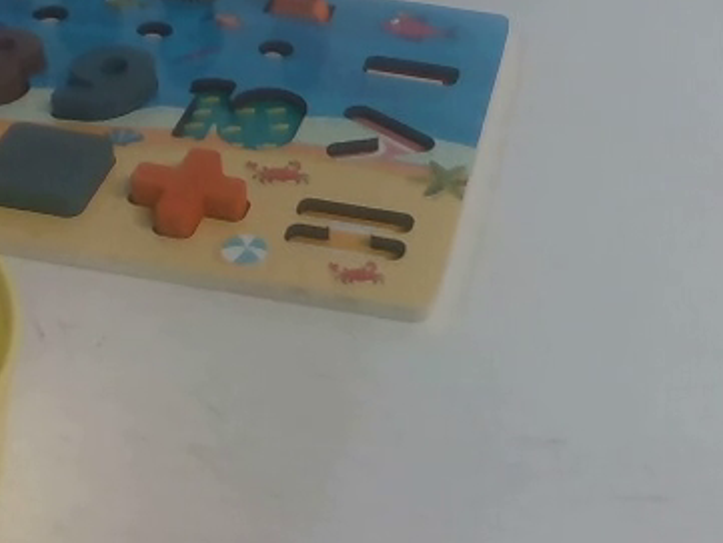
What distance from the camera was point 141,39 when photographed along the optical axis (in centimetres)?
46.4

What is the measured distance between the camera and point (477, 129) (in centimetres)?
42.0

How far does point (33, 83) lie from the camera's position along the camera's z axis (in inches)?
17.24

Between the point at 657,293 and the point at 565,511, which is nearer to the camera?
the point at 565,511

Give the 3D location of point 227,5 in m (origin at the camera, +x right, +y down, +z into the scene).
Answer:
(-0.053, -0.105, 0.486)

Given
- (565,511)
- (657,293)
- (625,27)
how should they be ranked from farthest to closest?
1. (625,27)
2. (657,293)
3. (565,511)

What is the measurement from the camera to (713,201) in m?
0.40

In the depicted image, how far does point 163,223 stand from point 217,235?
0.02m

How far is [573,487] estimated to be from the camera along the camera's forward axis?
0.973 feet

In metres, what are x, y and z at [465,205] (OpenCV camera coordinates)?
(0.034, -0.021, 0.390)

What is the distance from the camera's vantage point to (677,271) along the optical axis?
367 mm

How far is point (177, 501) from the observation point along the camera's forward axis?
29.5 cm

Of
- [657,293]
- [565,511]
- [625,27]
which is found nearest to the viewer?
[565,511]

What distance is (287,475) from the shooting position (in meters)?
0.30

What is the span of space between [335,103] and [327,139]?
23 mm

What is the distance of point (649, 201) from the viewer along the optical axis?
0.40 metres

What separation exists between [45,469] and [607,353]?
0.505 feet

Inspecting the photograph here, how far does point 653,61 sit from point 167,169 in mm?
198

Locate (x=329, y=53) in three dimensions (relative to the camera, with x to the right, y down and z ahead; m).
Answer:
(-0.012, -0.082, 0.459)

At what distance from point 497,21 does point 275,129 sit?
0.12 meters

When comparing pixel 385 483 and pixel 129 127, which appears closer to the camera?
pixel 385 483

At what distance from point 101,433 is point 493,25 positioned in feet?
0.81

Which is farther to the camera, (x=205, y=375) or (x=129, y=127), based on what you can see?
(x=129, y=127)
